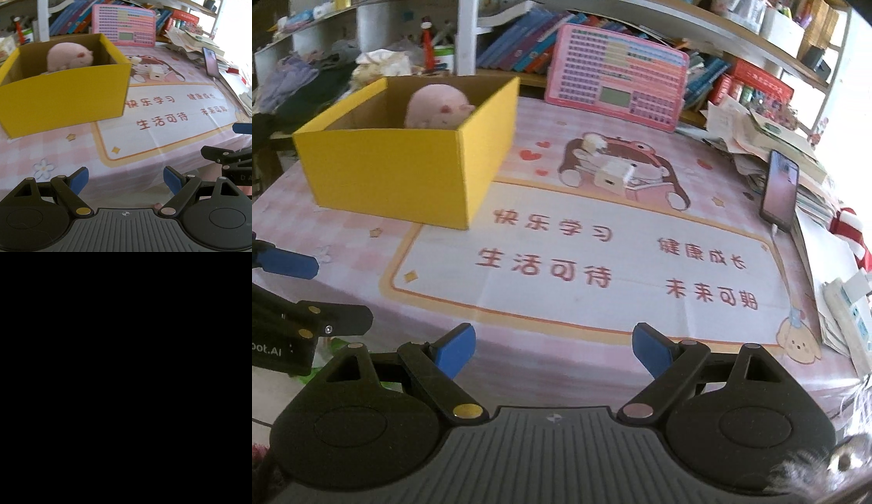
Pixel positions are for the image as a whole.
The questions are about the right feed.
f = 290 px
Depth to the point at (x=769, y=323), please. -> That's 27.1 cm.
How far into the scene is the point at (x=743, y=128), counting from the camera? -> The depth is 48.6 cm.
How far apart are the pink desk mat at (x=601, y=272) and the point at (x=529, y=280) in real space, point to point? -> Close to 7.3 cm.
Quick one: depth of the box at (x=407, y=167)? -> Roughly 24.6 cm.
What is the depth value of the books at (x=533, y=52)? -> The camera is 60.1 cm from the books at (x=533, y=52).
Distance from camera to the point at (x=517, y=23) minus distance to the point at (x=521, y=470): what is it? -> About 50.7 cm further away.
